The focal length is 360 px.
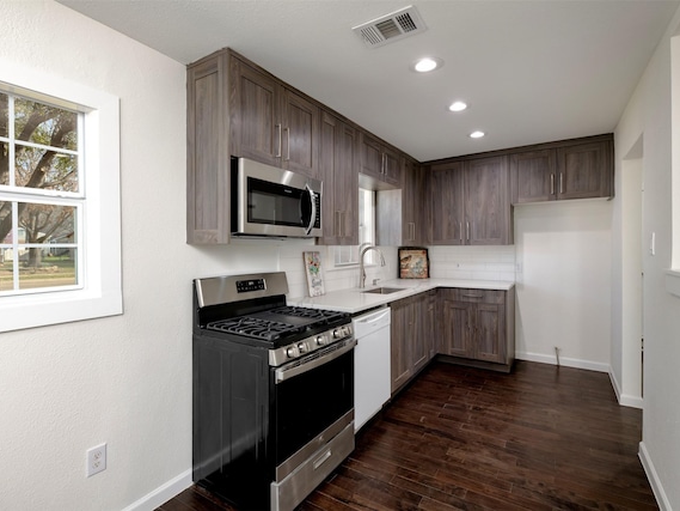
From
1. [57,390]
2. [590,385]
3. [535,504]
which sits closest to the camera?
[57,390]

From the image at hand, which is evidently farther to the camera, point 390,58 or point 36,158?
point 390,58

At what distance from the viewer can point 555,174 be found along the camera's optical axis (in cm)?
371

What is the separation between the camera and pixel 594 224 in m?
3.86

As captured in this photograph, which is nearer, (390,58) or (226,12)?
(226,12)

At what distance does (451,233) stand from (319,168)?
2.29m

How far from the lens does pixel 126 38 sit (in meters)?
1.82

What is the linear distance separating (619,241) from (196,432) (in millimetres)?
3593

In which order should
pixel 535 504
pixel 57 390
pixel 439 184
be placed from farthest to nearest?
pixel 439 184 → pixel 535 504 → pixel 57 390

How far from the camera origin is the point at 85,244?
1.74m

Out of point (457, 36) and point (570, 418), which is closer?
point (457, 36)

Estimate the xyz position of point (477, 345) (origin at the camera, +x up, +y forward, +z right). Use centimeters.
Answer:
(-97, 387, 149)

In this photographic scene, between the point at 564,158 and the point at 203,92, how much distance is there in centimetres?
347

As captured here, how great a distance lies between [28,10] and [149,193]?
0.86m

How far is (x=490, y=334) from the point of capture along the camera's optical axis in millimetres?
3794

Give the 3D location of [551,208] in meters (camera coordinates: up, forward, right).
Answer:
(0.53, 4.07, 2.40)

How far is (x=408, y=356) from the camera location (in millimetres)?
3354

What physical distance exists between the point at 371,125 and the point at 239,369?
2.28 m

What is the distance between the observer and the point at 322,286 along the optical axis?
3.11 meters

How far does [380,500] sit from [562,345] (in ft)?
10.4

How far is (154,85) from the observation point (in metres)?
1.95

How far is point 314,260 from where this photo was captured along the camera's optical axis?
307cm

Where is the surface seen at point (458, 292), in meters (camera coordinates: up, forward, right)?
(-0.41, 3.98, 1.32)
